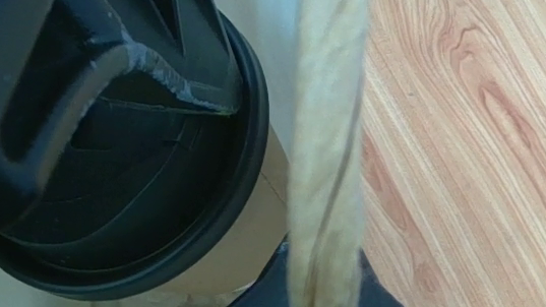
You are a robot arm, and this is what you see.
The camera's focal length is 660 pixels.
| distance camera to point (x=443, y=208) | 401 mm. |
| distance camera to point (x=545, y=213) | 402 mm. |
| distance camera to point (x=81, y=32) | 75 mm. |
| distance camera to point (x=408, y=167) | 408 mm. |
